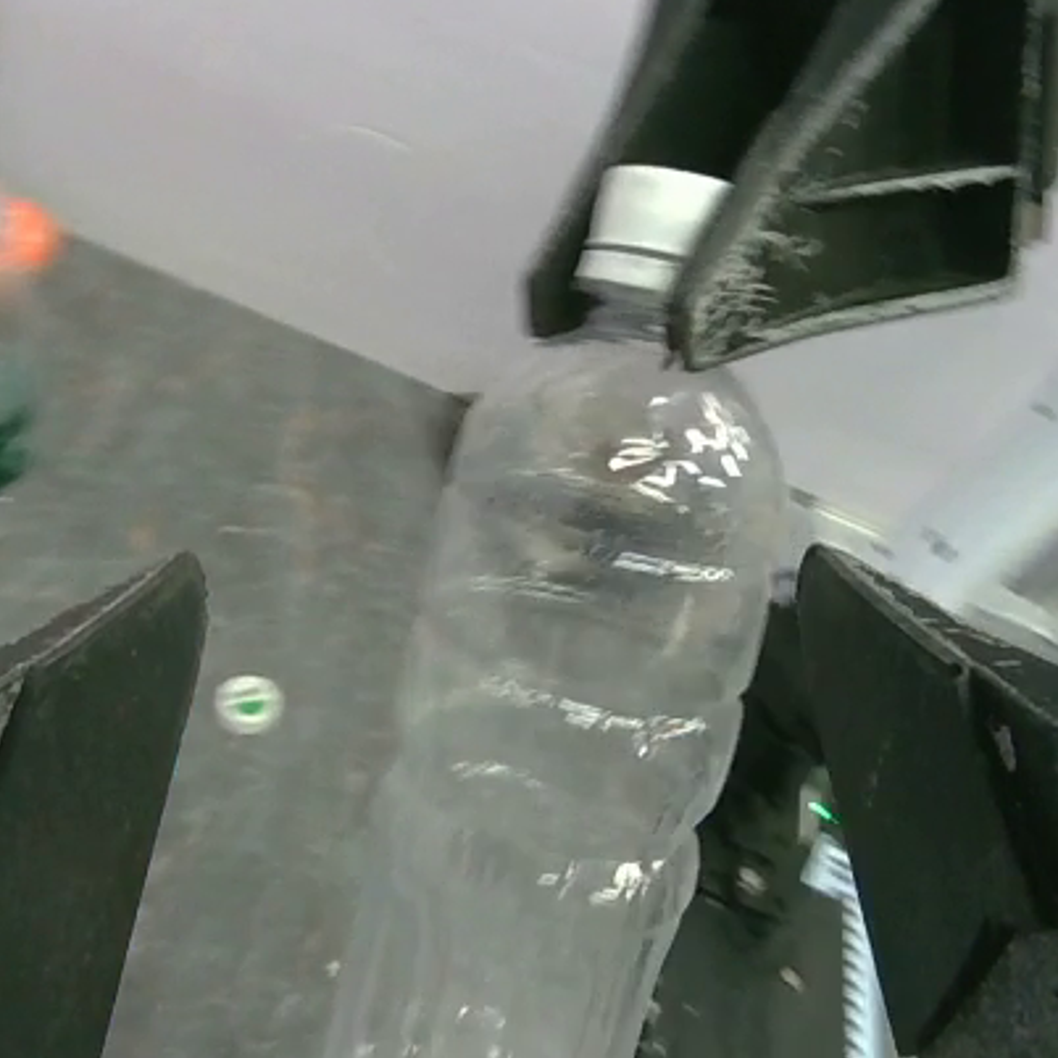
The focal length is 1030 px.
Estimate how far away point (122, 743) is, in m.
0.12
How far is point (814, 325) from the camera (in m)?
0.18
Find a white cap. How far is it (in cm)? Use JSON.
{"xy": [656, 209], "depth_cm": 17.8}
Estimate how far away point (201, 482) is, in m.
0.70
